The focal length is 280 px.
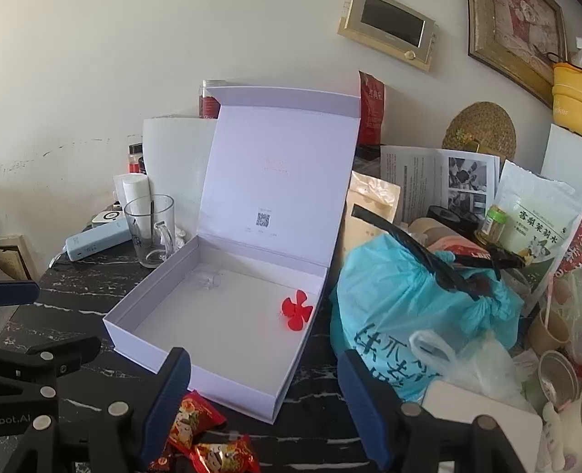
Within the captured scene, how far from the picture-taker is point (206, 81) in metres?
0.518

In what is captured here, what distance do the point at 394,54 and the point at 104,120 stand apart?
73.1 centimetres

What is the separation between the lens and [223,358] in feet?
1.015

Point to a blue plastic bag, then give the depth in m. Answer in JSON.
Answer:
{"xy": [415, 314], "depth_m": 0.224}

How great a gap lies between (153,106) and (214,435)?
0.682 m

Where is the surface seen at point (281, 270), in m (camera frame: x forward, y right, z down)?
(0.430, -0.015, 0.053)

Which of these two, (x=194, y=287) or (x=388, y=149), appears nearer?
(x=194, y=287)

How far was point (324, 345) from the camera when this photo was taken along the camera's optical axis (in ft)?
1.147

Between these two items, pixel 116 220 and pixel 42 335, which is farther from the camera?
pixel 116 220

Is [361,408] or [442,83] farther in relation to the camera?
[442,83]

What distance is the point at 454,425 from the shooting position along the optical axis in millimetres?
63

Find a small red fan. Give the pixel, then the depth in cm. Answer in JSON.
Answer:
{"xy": [295, 311], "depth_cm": 36.4}

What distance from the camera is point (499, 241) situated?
415mm

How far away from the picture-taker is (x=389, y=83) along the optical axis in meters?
0.588

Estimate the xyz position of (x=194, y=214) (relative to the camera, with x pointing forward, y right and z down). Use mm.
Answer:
(467, -167, -42)

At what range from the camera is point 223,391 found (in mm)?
241

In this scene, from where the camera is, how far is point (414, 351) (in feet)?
0.670

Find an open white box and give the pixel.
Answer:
(137, 336)

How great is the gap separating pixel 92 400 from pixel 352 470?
301 millimetres

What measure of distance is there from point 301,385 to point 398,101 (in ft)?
2.154
